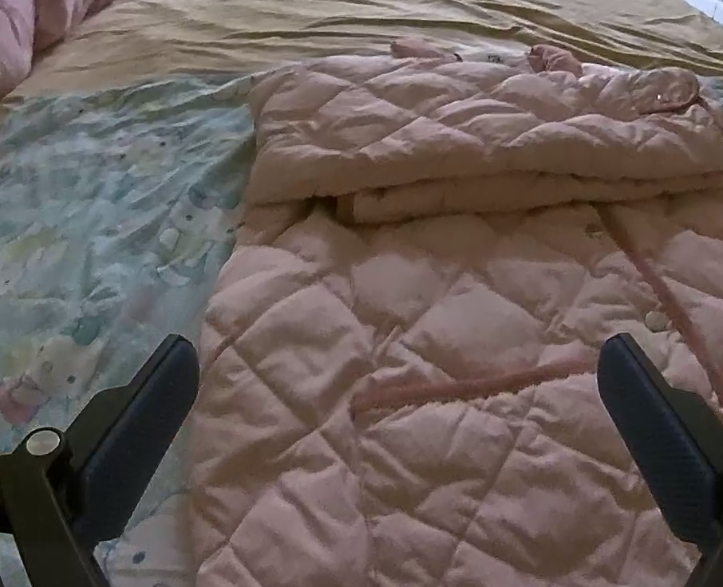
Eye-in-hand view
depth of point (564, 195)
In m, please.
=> Approximately 0.346 m.
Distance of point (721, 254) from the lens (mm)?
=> Approximately 298 mm.
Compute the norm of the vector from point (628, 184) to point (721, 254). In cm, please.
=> Approximately 9.7 cm.
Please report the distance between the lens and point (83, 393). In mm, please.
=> Approximately 281 mm.
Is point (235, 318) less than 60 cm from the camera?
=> Yes.
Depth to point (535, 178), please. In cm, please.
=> Approximately 34.0 cm.
